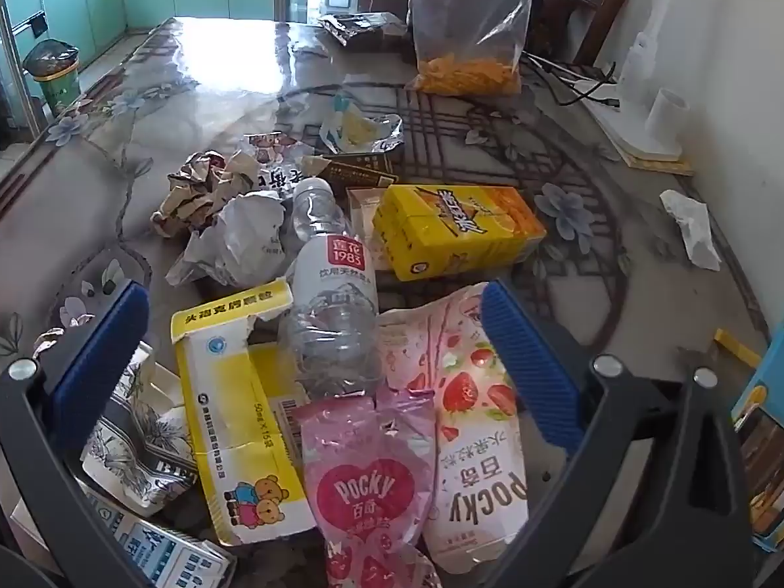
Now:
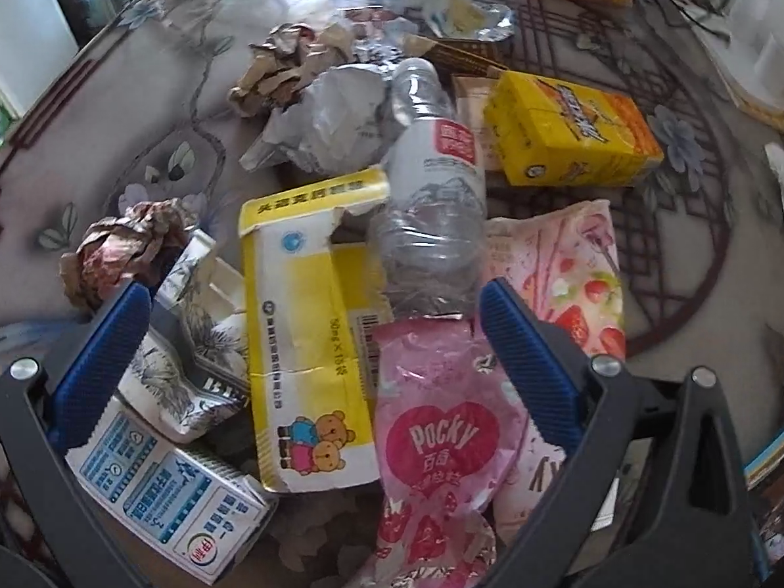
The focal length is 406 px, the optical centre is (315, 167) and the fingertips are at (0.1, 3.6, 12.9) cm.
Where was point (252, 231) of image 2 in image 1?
[182, 338]
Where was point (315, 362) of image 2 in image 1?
[246, 438]
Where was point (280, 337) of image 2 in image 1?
[215, 421]
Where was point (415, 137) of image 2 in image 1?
[312, 252]
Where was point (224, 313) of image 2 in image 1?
[165, 407]
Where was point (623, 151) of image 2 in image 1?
[502, 236]
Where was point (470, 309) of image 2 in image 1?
[371, 385]
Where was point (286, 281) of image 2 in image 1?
[215, 377]
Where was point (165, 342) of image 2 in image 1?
[120, 432]
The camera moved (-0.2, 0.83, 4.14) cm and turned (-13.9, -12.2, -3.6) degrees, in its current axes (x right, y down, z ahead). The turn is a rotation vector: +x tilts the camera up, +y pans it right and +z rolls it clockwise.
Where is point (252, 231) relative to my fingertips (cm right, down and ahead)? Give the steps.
In image 1: (182, 338)
Lens distortion: too large to triangulate
Depth ≈ 18.4 cm
Right of the camera = (x − centre x) × depth / focal length = (252 − 315) × 18.4 / 406 = -2.9 cm
Down from the camera = (y − centre y) × depth / focal length = (231 − 167) × 18.4 / 406 = 2.9 cm
From the fingertips = (right, down, depth) − fingertips = (-2.9, 2.9, 18.4) − (0.1, 3.6, 12.9) = (-3.0, -0.7, 5.5) cm
Would closing now pinch that exact spot? no
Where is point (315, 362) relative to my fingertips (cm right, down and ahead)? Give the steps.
In image 1: (246, 438)
Lens distortion: too large to triangulate
Depth ≈ 14.3 cm
Right of the camera ≈ 0.0 cm
Down from the camera ≈ 7.5 cm
From the fingertips = (right, down, depth) − fingertips = (0.0, 7.5, 14.3) − (0.1, 3.6, 12.9) = (-0.1, 3.9, 1.4) cm
Would closing now pinch that exact spot? no
